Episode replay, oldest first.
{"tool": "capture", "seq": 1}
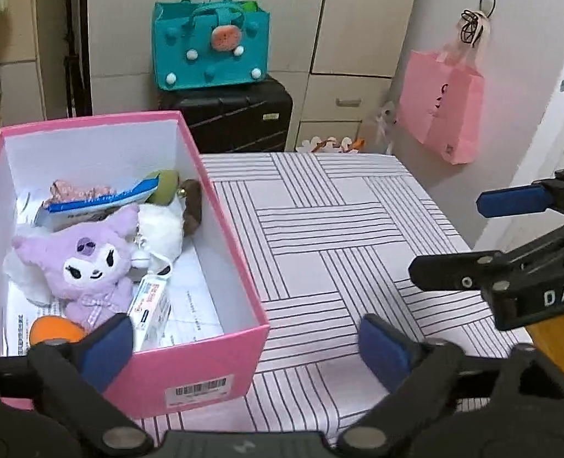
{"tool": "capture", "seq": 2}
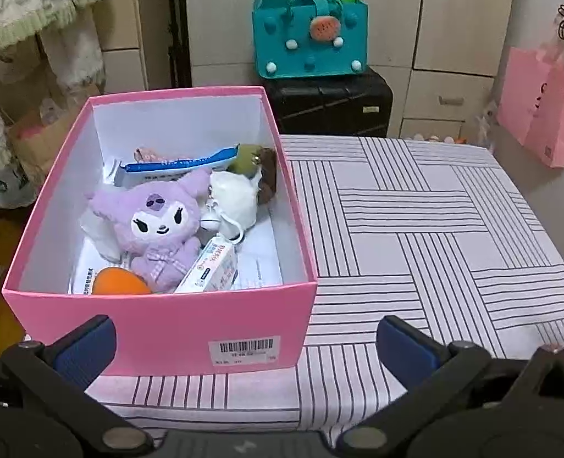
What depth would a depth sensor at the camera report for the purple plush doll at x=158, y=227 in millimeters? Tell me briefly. 327 mm, roughly.
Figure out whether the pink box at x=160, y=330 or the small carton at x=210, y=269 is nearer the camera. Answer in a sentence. It looks like the pink box is nearer.
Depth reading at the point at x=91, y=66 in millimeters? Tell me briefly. Roughly 1125 mm from the viewpoint.
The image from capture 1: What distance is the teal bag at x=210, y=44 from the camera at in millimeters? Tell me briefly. Maybe 933 mm.
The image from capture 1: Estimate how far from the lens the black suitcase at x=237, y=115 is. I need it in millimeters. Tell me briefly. Roughly 1042 mm.
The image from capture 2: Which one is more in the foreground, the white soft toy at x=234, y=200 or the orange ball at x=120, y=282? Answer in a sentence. The orange ball is the nearer one.
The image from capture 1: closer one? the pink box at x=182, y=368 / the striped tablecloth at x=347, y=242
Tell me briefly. the pink box
